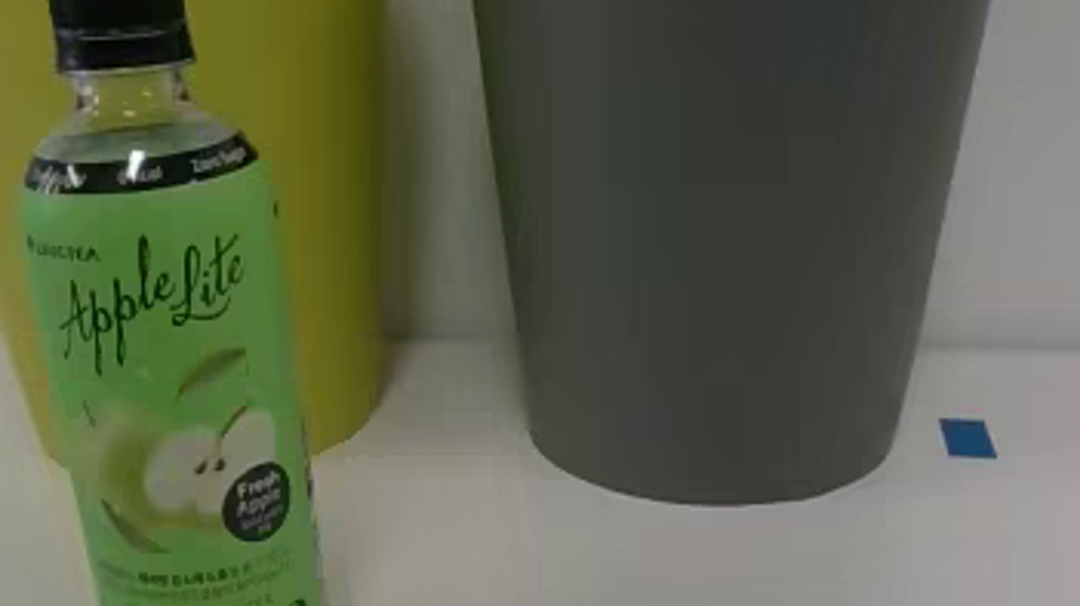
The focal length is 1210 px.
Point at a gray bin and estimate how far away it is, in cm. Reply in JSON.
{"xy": [733, 158], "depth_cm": 40.1}
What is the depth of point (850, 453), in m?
0.472
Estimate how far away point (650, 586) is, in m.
0.419
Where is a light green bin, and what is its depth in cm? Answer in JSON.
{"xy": [333, 112], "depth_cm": 46.3}
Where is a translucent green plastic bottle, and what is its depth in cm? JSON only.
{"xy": [176, 395], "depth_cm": 29.1}
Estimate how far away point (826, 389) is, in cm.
44.9
